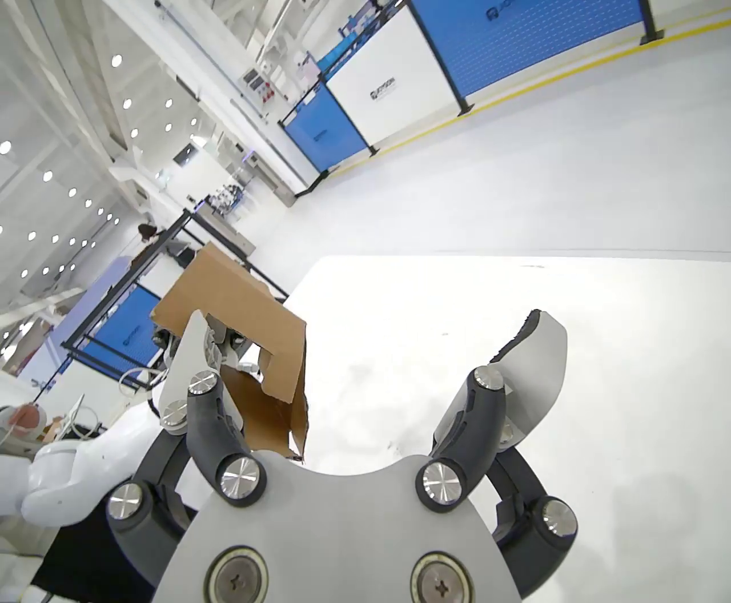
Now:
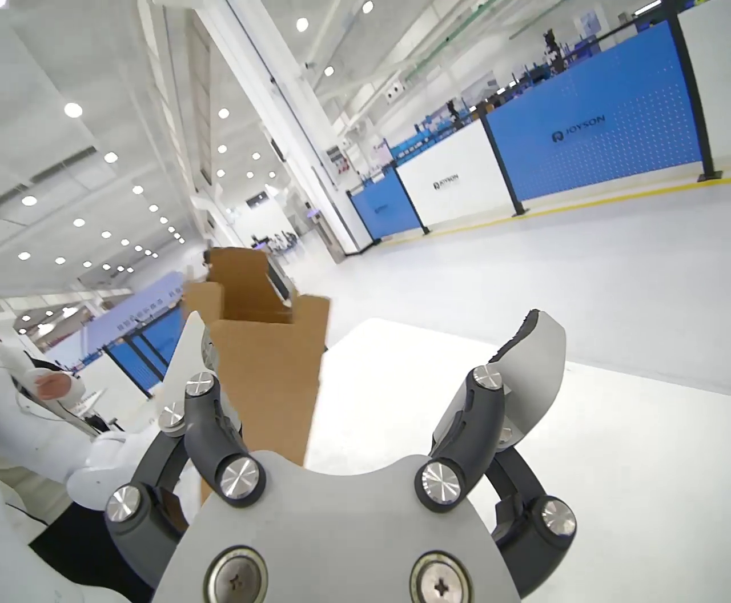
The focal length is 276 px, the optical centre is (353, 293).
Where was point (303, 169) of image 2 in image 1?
[223, 106]
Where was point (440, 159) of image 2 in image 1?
[373, 64]
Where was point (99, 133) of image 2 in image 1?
out of view
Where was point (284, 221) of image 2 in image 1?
[223, 173]
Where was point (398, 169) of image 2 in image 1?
[329, 83]
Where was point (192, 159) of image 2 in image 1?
[96, 124]
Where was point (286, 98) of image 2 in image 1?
[181, 23]
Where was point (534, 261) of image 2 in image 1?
[487, 160]
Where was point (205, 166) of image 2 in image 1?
[114, 129]
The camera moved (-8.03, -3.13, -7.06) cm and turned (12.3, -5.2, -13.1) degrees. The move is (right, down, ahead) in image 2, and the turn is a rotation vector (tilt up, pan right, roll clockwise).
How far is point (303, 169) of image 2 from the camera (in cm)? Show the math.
In image 1: (223, 106)
Lens distortion: small
Corrected for the turn = (223, 106) rotated by (-12.3, 5.2, 13.1) degrees = (298, 168)
Parallax in x = 298 - 303 = -5 px, too small to triangulate
Depth by eye: about 415.8 cm
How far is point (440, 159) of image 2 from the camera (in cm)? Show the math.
In image 1: (373, 64)
Lens distortion: too large to triangulate
Depth by eye: about 320.8 cm
